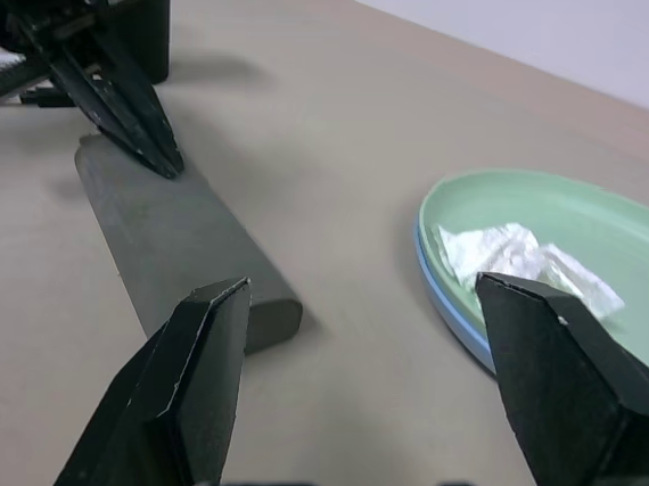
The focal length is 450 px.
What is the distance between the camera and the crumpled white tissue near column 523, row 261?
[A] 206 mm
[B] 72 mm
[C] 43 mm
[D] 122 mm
A
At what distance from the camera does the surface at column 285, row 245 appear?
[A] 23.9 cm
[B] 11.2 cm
A
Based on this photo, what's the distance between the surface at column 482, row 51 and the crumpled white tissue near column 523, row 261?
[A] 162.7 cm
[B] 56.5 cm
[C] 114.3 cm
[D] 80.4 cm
B
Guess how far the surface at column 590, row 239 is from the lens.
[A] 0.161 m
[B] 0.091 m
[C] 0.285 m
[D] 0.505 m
C
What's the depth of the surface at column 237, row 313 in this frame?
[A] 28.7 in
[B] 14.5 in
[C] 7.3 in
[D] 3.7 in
D
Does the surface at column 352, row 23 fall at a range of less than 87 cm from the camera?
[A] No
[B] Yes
B
